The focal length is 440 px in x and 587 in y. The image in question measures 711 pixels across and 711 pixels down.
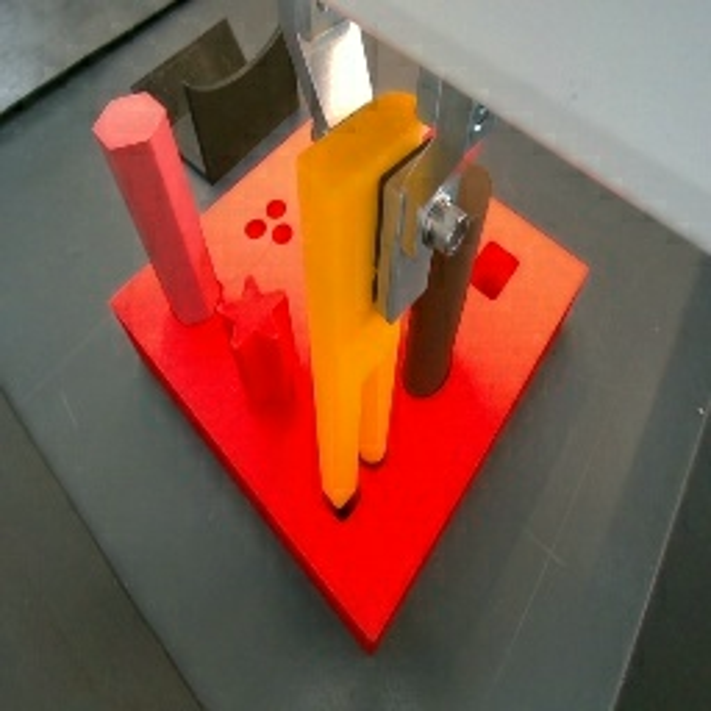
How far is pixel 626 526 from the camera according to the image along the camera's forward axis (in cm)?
26.6

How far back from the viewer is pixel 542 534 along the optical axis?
0.869 feet

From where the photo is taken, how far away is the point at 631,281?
345 millimetres

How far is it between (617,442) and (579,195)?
0.183m

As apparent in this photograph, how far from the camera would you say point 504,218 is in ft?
1.005

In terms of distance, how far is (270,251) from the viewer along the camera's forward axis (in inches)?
11.72

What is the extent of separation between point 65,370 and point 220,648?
19.7 cm

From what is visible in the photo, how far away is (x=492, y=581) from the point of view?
0.833 feet

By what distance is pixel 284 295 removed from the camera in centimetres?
21.7

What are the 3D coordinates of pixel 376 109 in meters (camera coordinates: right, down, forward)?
(0.008, -0.051, 0.119)

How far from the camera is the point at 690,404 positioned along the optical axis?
0.299m

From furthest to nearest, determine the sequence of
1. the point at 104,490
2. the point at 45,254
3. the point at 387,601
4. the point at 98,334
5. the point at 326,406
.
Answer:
the point at 45,254
the point at 98,334
the point at 104,490
the point at 387,601
the point at 326,406

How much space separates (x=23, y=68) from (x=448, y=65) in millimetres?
548

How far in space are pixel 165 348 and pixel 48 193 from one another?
0.243m

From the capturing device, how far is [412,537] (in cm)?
21.7

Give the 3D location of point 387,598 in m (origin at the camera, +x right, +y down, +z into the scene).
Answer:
(0.019, 0.085, 0.205)

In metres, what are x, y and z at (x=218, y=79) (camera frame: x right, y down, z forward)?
(-0.136, -0.221, 0.455)

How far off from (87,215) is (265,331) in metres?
0.279

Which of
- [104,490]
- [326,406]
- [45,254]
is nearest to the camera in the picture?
[326,406]

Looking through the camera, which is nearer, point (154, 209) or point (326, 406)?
point (326, 406)

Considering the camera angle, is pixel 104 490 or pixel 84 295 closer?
pixel 104 490

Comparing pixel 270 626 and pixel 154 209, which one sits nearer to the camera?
pixel 154 209

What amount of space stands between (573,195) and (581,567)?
249 millimetres
